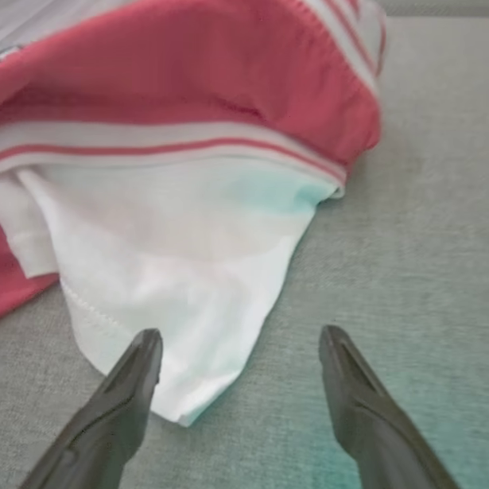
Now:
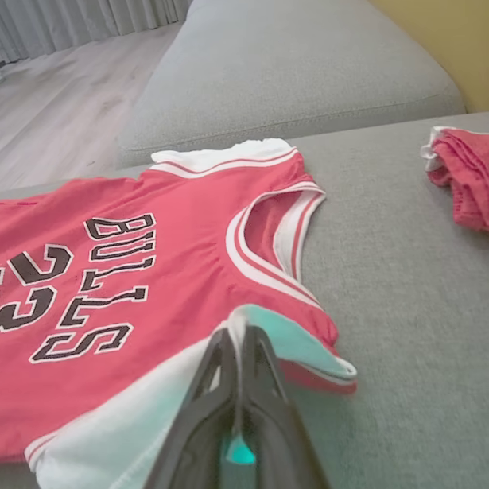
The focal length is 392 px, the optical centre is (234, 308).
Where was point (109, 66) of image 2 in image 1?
out of view
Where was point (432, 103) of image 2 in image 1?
out of view
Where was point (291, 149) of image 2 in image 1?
[368, 13]
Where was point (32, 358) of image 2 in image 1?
out of view
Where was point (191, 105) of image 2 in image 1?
out of view
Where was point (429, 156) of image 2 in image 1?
out of view
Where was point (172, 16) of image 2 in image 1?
out of view
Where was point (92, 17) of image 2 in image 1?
out of view
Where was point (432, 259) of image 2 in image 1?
out of view
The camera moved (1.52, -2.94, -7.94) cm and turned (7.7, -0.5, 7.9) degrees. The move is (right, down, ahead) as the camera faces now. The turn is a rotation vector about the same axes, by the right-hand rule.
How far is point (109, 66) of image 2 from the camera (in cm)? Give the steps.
Same point in image 1: out of view, so can't triangulate
Depth by eye ≈ 251.2 cm
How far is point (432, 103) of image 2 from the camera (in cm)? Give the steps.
Same point in image 1: out of view, so can't triangulate
Depth by eye ≈ 55.2 cm
